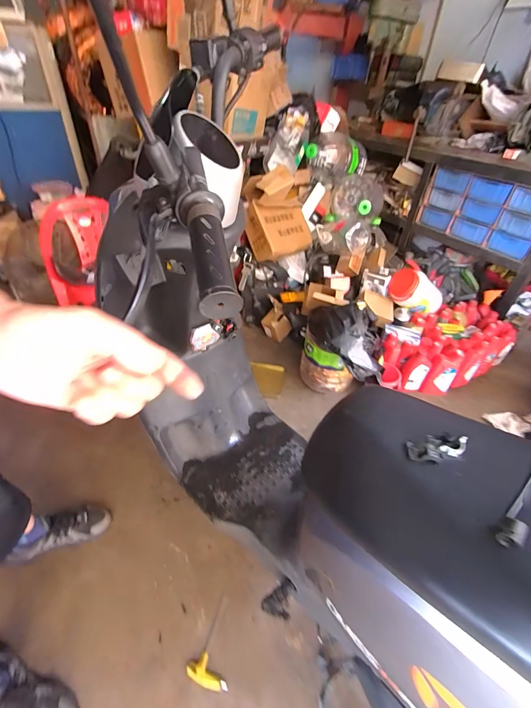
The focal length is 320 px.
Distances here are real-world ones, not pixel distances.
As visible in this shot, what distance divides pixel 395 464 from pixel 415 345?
133.7cm

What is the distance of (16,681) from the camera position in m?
0.652

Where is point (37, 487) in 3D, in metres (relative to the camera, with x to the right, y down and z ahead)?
(-0.826, 0.491, 1.115)

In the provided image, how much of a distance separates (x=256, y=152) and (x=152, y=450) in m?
1.624

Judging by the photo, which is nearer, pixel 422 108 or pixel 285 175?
pixel 285 175

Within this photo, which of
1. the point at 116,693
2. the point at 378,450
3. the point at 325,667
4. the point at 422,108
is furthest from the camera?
the point at 422,108

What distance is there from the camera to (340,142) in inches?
84.61

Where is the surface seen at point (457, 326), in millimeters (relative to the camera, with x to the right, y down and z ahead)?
(1014, -132, 1758)

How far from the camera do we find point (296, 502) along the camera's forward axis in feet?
2.658

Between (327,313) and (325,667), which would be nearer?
(325,667)

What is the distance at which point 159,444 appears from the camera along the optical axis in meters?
0.847

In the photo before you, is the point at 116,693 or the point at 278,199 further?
the point at 278,199

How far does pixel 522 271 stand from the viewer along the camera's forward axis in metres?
1.816

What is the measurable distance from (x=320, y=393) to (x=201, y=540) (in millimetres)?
841

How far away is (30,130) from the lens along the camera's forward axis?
6.561 ft

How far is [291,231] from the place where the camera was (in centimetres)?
189.9

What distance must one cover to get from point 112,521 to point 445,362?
1.542 meters

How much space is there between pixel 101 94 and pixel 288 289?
5.125 feet

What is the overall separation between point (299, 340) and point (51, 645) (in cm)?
157.1

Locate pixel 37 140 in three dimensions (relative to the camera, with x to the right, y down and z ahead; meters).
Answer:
(-1.410, -1.300, 2.030)

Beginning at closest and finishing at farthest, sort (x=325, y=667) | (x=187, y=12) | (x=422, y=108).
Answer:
(x=325, y=667) < (x=187, y=12) < (x=422, y=108)

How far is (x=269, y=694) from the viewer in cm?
75.5

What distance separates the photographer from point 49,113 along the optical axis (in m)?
2.026
